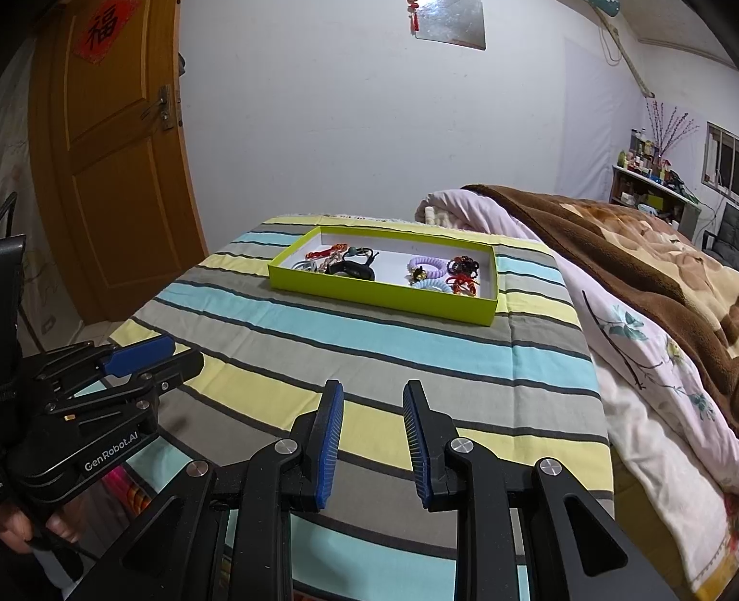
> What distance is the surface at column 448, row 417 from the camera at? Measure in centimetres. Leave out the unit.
9.1
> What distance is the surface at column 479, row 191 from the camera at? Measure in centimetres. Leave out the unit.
75.8
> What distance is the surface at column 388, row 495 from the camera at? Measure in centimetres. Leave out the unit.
16.0
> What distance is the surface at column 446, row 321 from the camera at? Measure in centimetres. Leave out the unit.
30.7
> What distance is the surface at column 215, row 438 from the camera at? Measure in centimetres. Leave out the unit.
19.2
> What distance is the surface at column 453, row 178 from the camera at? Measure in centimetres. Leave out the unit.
142.4
